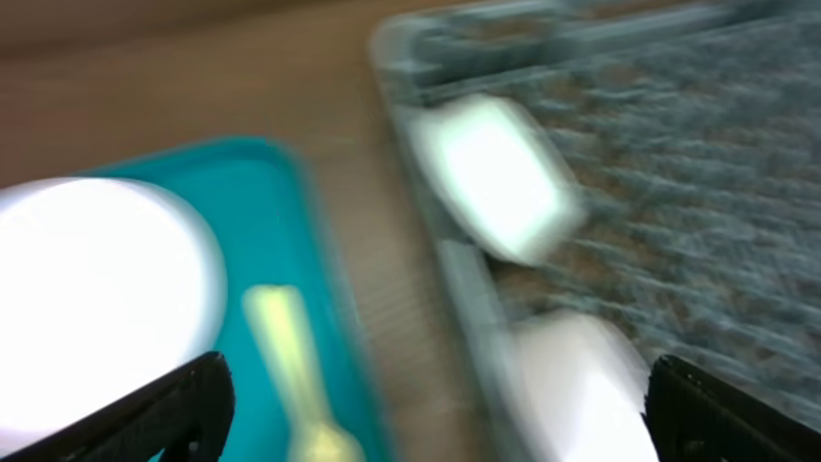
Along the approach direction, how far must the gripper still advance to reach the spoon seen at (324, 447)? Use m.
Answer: 0.138 m
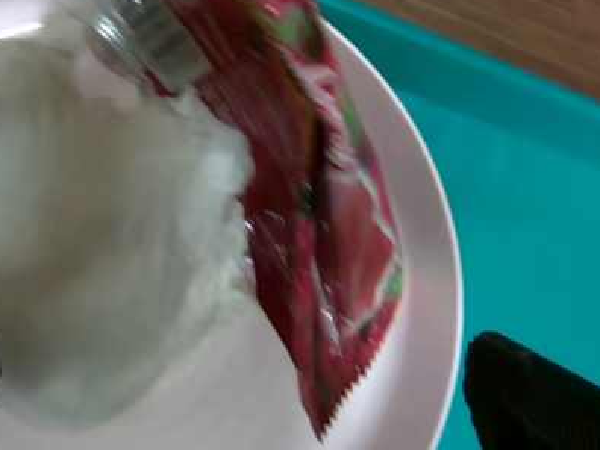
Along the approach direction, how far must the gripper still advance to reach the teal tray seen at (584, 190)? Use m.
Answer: 0.080 m
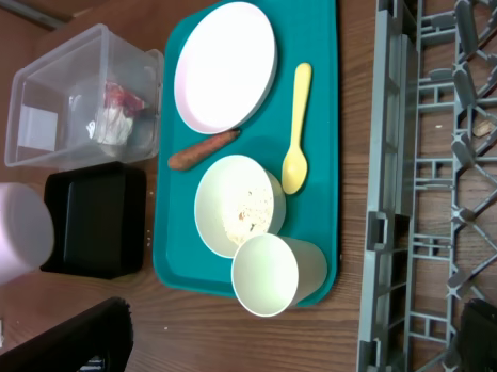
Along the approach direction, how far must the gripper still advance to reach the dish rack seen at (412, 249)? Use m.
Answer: 0.195 m
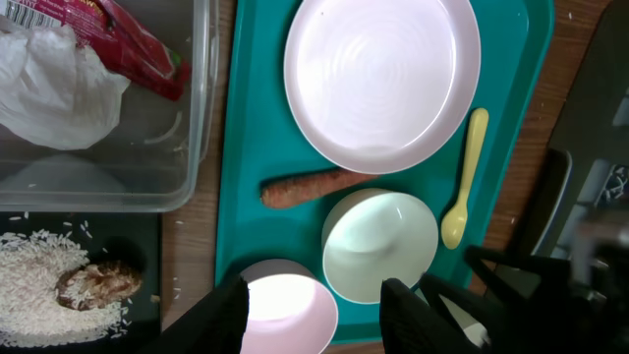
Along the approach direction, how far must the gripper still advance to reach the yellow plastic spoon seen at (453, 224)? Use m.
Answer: 0.232 m
